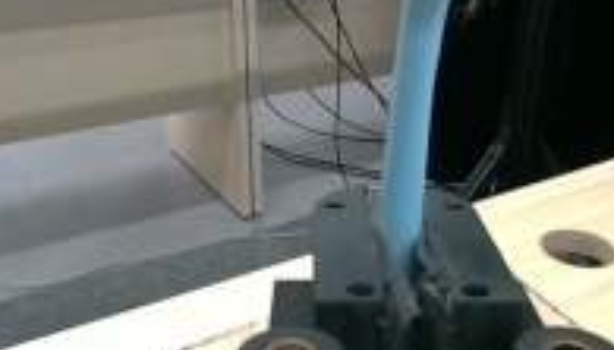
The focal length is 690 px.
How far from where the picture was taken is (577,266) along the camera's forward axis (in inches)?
16.49

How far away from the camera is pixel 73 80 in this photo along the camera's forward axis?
142.2 centimetres

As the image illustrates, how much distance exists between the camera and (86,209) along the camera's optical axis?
1859mm

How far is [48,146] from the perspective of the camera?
224.0cm

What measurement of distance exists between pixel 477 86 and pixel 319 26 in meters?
0.399

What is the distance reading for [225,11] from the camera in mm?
1512

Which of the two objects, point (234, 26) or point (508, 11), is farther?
point (234, 26)

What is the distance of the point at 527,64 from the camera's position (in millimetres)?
1348

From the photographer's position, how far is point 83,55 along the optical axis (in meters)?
1.411

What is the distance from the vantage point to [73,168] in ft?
6.864

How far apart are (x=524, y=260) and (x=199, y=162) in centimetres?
158.3

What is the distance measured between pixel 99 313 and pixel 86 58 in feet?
1.732

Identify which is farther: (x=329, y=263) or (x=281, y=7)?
(x=281, y=7)

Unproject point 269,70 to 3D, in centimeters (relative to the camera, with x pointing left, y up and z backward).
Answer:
(8.7, 24.4, -162.6)

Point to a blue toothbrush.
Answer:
(417,55)

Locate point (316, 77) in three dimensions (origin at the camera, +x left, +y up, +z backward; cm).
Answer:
(-2.5, 23.9, -168.9)

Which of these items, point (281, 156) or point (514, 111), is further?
point (281, 156)

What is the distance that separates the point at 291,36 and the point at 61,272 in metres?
0.759
